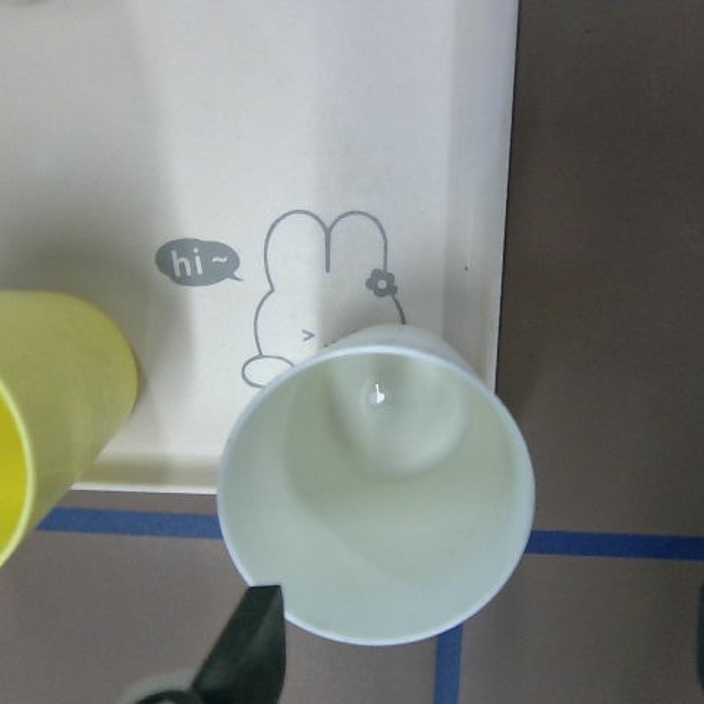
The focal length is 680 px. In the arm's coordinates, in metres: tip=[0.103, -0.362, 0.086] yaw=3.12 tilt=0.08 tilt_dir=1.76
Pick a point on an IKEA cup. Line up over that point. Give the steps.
IKEA cup: at (374, 495)
Going straight down, the gripper lands at: (493, 573)
Error right in the picture ≈ -0.037 m
Error up in the picture ≈ -0.005 m, ignoring height (the point only appears above the landing spot because of the viewpoint)
Picture right, in the arm's axes = (cos(yaw), sin(yaw)) = (cos(3.12), sin(3.12)) = (-1.000, 0.022)
Picture up, in the arm's axes = (-sin(yaw), cos(yaw)) = (-0.022, -1.000)
Move = error right × picture right + error up × picture up = -0.037 × (-1.000, 0.022) + (-0.005) × (-0.022, -1.000) = (0.037, 0.004) m
Target = tip + move = (0.103, -0.362) + (0.037, 0.004) = (0.140, -0.358) m
Distance to move = √(0.037² + 0.004²) = 0.037 m
Already lined up (within 0.02 m)? 0.037 ≥ 0.02, so no
